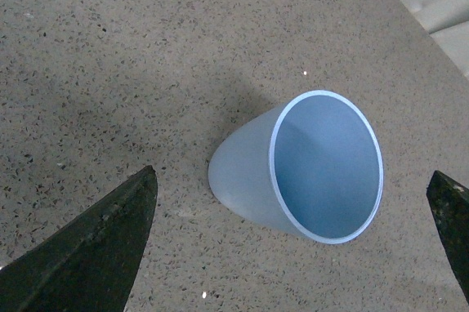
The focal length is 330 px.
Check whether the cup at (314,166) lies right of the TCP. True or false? True
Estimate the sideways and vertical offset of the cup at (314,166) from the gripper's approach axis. Right by 2.8 cm, down by 6.8 cm
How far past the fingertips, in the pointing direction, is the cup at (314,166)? About 9.9 cm
